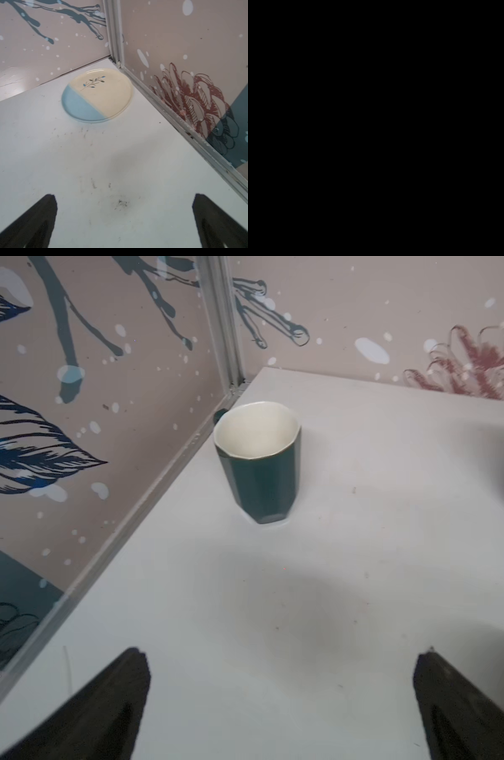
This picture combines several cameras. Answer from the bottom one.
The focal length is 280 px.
Operator: To center the gripper on the dark green mug at (258, 466), go left or right? Tell me briefly.
Robot: From what I can see, left.
Operator: Along the approach vector, what's the offset from the TCP to the dark green mug at (258, 466)? Tell me briefly.
Robot: Roughly 6.9 inches ahead of the tips.
